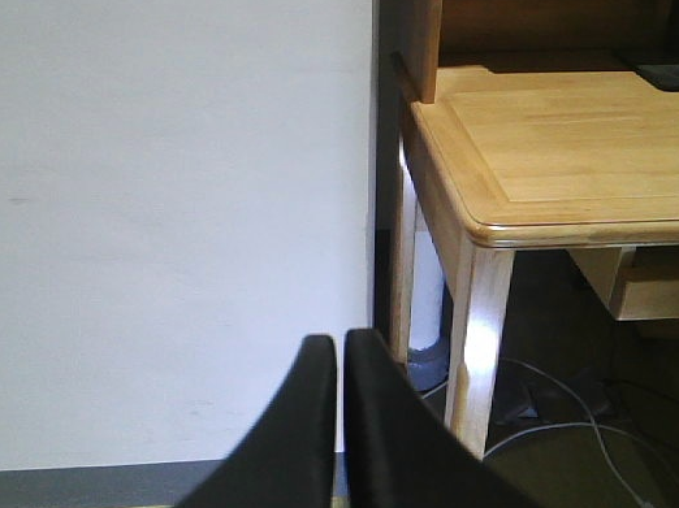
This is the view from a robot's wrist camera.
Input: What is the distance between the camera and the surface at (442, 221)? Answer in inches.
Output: 25.6
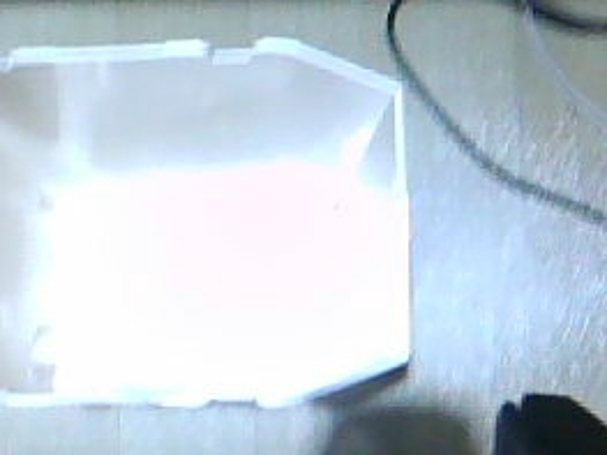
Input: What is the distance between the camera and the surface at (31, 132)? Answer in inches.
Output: 30.2
